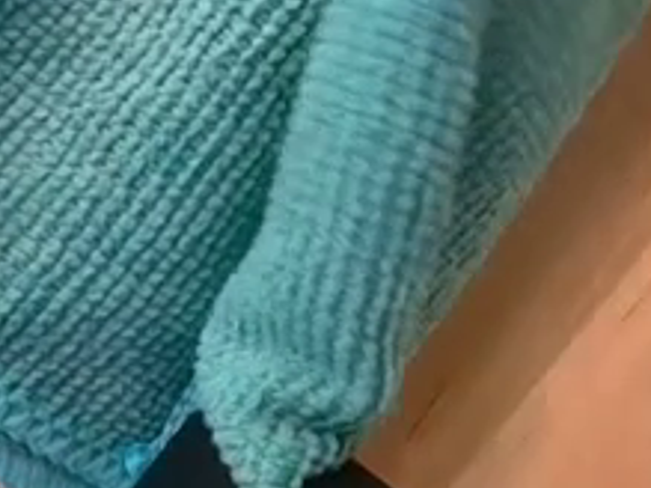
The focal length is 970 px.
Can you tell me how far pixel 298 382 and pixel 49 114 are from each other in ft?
0.127

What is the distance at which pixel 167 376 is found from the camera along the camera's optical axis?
10.6 centimetres

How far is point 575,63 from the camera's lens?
0.109 meters

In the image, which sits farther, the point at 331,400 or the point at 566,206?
the point at 566,206

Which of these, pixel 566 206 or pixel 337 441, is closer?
pixel 337 441

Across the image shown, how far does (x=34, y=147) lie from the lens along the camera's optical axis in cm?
10.0

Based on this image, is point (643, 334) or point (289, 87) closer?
point (289, 87)

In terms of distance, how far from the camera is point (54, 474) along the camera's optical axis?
10.5 centimetres

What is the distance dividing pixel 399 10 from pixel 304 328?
1.29 inches

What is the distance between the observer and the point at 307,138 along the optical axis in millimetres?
100

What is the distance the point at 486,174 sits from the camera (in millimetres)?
106

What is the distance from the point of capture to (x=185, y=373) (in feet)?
0.350

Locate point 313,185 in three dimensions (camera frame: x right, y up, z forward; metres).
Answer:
(-0.002, 0.006, 0.098)

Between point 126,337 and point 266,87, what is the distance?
0.031 m

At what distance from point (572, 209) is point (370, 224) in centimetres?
3.9

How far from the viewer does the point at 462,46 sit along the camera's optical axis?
0.099 metres

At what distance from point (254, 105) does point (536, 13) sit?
0.099 ft

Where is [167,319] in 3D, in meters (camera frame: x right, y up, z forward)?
(-0.018, -0.008, 0.105)

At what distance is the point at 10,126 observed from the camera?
0.099 metres

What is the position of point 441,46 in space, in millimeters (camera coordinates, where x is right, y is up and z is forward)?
(11, 19, 98)
